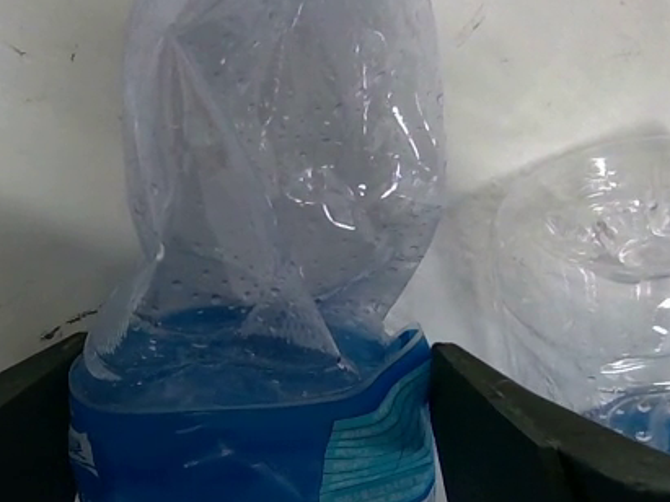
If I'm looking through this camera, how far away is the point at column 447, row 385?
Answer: Its depth is about 128 mm.
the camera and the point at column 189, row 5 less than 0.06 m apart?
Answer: no
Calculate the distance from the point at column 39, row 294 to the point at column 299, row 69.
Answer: It's about 74 mm.
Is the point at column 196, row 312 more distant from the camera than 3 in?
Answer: yes
